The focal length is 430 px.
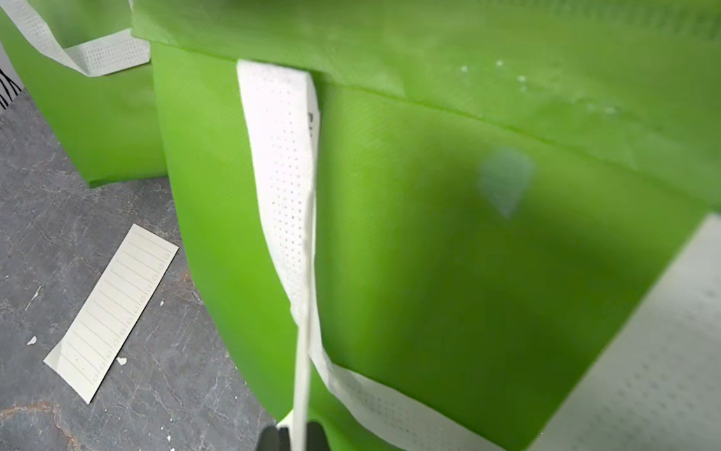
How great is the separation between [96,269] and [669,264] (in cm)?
43.7

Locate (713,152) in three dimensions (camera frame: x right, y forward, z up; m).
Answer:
(0.049, 0.070, 0.010)

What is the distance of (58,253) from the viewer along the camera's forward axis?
0.407 metres

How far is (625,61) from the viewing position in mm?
72

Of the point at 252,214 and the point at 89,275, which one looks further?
the point at 89,275

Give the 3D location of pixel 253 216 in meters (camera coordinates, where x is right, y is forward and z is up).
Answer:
(-0.037, 0.142, 0.003)

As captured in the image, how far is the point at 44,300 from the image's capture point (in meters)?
0.386

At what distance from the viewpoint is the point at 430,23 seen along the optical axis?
85 millimetres

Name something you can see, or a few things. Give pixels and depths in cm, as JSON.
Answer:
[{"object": "loose receipt", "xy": [114, 320], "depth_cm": 35.6}]

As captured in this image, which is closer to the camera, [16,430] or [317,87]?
[317,87]

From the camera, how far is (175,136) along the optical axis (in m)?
0.144

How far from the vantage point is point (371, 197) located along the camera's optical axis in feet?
0.383

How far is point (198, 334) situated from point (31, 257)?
0.247m

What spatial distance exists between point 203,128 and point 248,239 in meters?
0.041

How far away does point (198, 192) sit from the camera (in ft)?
0.503

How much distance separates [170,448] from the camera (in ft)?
0.986

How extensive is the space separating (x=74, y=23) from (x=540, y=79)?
0.338 meters

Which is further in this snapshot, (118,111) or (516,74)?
(118,111)
